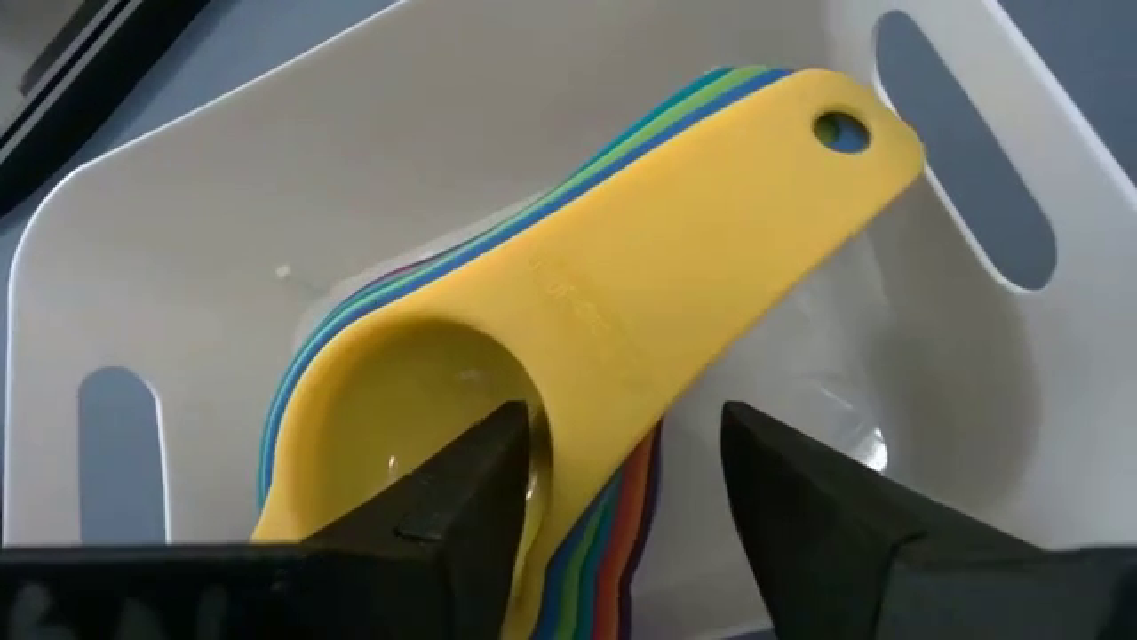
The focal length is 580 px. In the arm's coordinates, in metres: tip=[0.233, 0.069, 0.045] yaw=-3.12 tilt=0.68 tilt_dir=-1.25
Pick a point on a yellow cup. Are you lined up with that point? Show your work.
Yellow cup: pixel (587, 320)
Going straight down, the gripper lands at: (626, 425)
Gap right in the image ≈ -0.003 m
Gap up in the image ≈ 0.014 m
Image right, in the arm's axes = (cos(yaw), sin(yaw)) = (cos(-3.12), sin(-3.12)) = (-1.000, -0.022)
Image up, in the arm's axes = (-sin(yaw), cos(yaw)) = (0.022, -1.000)
Move = gap right × image right + gap up × image up = -0.003 × (-1.000, -0.022) + 0.014 × (0.022, -1.000) = (0.003, -0.014) m
New position = tip + move = (0.233, 0.069) + (0.003, -0.014) = (0.236, 0.055) m
Length of the move = √(0.003² + (-0.014)²) = 0.014 m
Lined up (within 0.02 m)? 0.014 < 0.02, so yes
